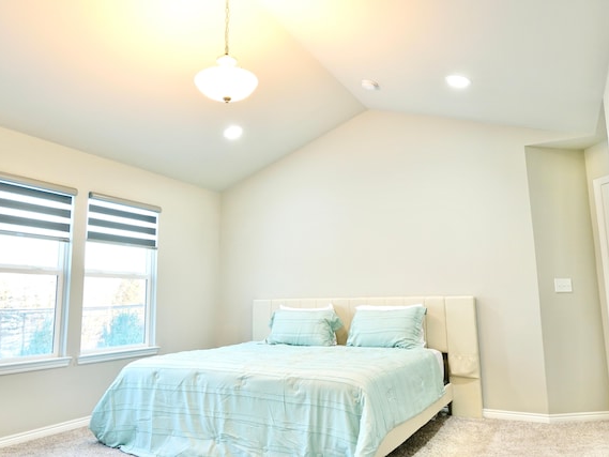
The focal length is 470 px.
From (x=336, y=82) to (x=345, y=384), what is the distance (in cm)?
271

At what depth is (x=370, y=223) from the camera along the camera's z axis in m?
4.56

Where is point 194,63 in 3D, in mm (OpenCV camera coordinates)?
(-813, -1215, 3425)

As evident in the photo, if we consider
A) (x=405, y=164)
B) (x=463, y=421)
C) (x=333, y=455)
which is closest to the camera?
(x=333, y=455)

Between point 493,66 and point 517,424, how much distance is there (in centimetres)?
265

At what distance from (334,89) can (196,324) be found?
9.36 feet

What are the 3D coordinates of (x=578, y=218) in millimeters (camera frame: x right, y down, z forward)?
(2278, -80, 3884)

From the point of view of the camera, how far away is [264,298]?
5044mm

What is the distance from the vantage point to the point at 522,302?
3800 mm

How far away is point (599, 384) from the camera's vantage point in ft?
12.1

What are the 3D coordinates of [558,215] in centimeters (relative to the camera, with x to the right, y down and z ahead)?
(211, -11, 389)

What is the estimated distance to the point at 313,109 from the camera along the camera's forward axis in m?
4.43

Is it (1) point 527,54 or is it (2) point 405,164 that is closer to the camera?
(1) point 527,54

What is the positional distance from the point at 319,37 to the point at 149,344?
323 cm

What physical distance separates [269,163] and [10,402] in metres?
3.22

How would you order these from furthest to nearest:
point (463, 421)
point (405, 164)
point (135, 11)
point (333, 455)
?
point (405, 164), point (463, 421), point (135, 11), point (333, 455)

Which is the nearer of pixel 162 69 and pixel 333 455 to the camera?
pixel 333 455

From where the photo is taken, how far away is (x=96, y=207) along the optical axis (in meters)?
4.13

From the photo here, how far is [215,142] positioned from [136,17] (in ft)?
5.39

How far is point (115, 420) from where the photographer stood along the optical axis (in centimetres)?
313

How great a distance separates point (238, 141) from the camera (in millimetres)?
4570

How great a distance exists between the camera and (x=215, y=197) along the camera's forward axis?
5.48m

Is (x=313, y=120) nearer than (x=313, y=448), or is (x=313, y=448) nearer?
(x=313, y=448)
